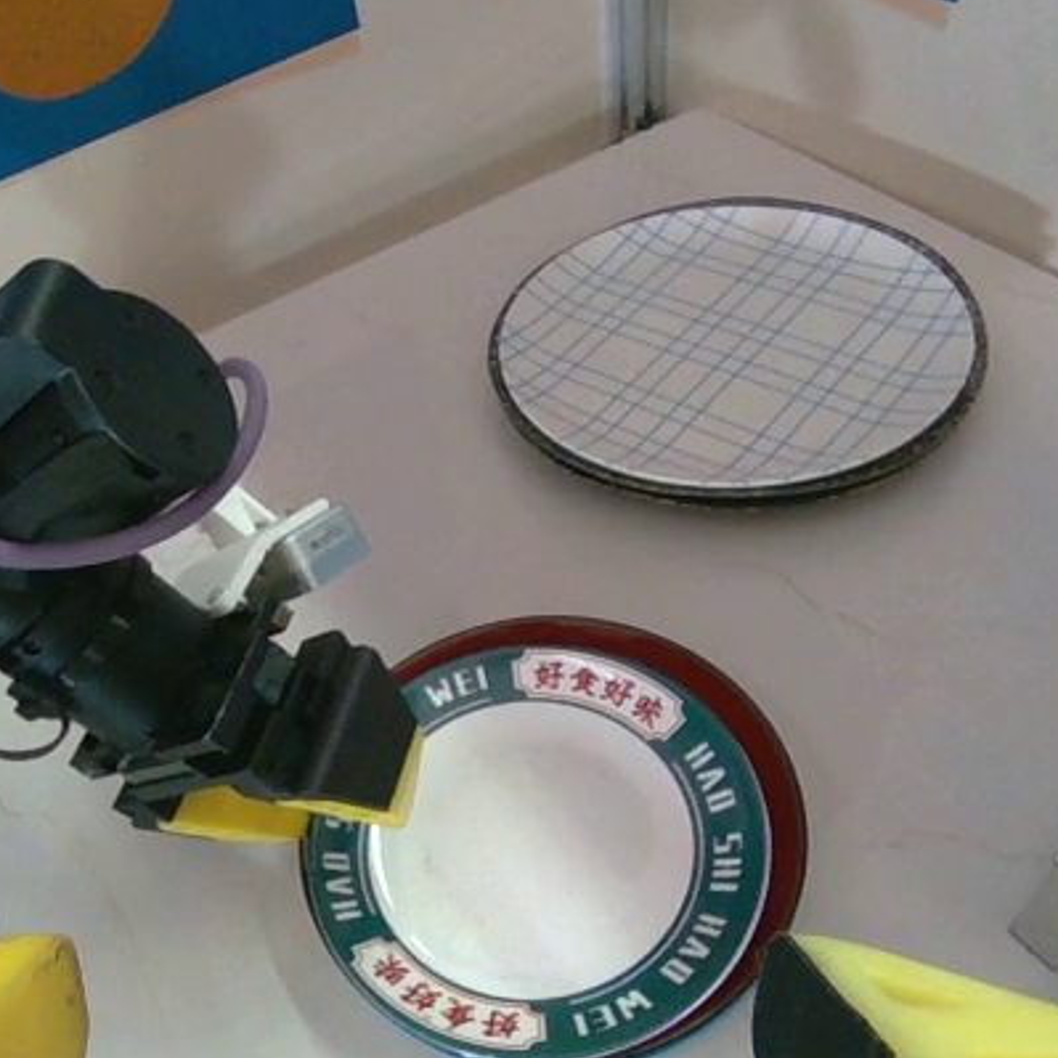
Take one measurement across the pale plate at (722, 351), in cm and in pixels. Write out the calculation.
Actual size ≈ 26.2 cm
Edge pixels: (491, 351), (985, 351)
Apparent size = 985 - 491 = 494 px
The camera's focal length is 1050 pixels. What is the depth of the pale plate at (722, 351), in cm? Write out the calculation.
Depth = focal length · actual size / apparent size = 1050 · 26.2 / 494 = 55.7 cm
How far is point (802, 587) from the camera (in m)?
0.514
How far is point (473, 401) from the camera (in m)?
0.643
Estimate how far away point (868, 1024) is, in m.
0.073
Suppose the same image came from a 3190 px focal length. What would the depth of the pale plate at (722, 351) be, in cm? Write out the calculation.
Depth = focal length · actual size / apparent size = 3190 · 26.2 / 494 = 169.2 cm
